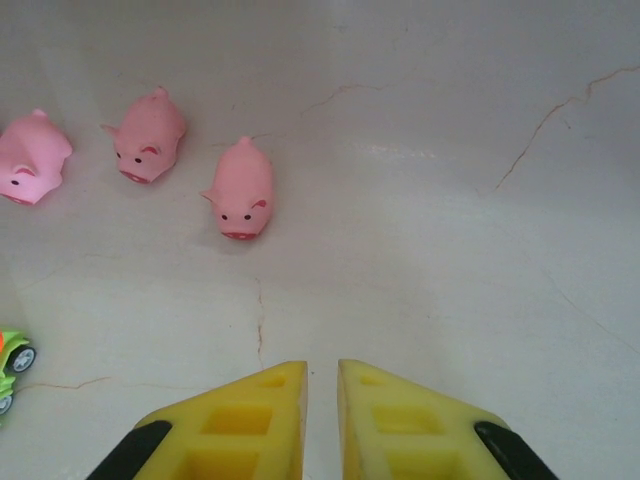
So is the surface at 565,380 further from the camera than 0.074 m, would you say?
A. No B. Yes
B. Yes
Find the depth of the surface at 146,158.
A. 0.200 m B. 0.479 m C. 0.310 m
A. 0.200 m
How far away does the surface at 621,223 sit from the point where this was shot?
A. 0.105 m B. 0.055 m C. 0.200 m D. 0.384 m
C. 0.200 m
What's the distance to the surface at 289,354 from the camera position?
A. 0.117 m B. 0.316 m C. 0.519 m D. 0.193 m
D. 0.193 m
